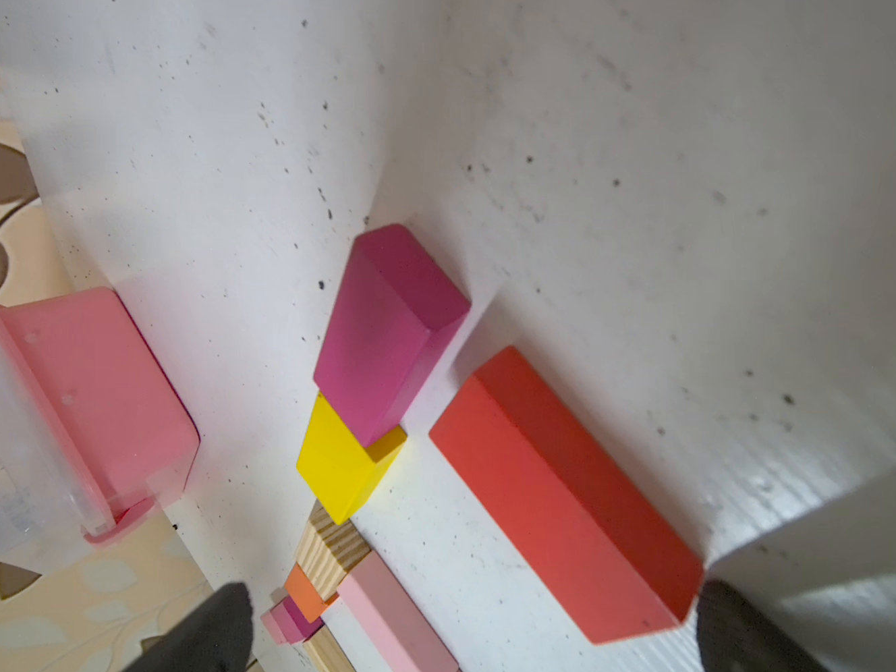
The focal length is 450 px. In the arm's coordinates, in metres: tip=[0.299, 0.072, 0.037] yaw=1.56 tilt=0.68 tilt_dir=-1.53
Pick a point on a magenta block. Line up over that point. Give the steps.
Magenta block: at (400, 312)
Spot straight below the gripper: (521, 552)
Error right in the image ≈ -0.036 m
Error up in the image ≈ 0.049 m
Image right, in the arm's axes = (cos(yaw), sin(yaw)) = (cos(1.56), sin(1.56)) = (0.011, 1.000)
Image up, in the arm's axes = (-sin(yaw), cos(yaw)) = (-1.000, 0.011)
Move = error right * image right + error up * image up = -0.036 * (0.011, 1.000) + 0.049 * (-1.000, 0.011) = (-0.049, -0.035) m
Target = tip + move = (0.299, 0.072) + (-0.049, -0.035) = (0.250, 0.037) m
Length of the move = sqrt((-0.049)^2 + (-0.035)^2) = 0.060 m
Lined up before moving (within 0.02 m)? 0.060 >= 0.02, so no
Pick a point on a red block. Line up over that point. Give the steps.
Red block: at (620, 570)
Spot straight below the gripper: (521, 552)
Error right in the image ≈ 0.023 m
Error up in the image ≈ 0.011 m, after correcting for the viewing angle (in raw pixels, the point is below the landing spot)
Image right, in the arm's axes = (cos(yaw), sin(yaw)) = (cos(1.56), sin(1.56)) = (0.011, 1.000)
Image up, in the arm's axes = (-sin(yaw), cos(yaw)) = (-1.000, 0.011)
Move = error right * image right + error up * image up = 0.023 * (0.011, 1.000) + 0.011 * (-1.000, 0.011) = (-0.011, 0.023) m
Target = tip + move = (0.299, 0.072) + (-0.011, 0.023) = (0.288, 0.095) m
Length of the move = sqrt((-0.011)^2 + 0.023^2) = 0.025 m
Lined up before moving (within 0.02 m)? 0.025 >= 0.02, so no
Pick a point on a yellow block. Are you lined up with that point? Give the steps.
Yellow block: at (341, 469)
Spot straight below the gripper: (521, 552)
Error right in the image ≈ -0.075 m
Error up in the image ≈ -0.019 m, after correcting for the viewing angle (in raw pixels, the point is above the landing spot)
Image right, in the arm's axes = (cos(yaw), sin(yaw)) = (cos(1.56), sin(1.56)) = (0.011, 1.000)
Image up, in the arm's axes = (-sin(yaw), cos(yaw)) = (-1.000, 0.011)
Move = error right * image right + error up * image up = -0.075 * (0.011, 1.000) + (-0.019) * (-1.000, 0.011) = (0.018, -0.075) m
Target = tip + move = (0.299, 0.072) + (0.018, -0.075) = (0.317, -0.003) m
Length of the move = sqrt(0.018^2 + (-0.075)^2) = 0.077 m
Lined up (within 0.02 m)? 0.077 >= 0.02, so no
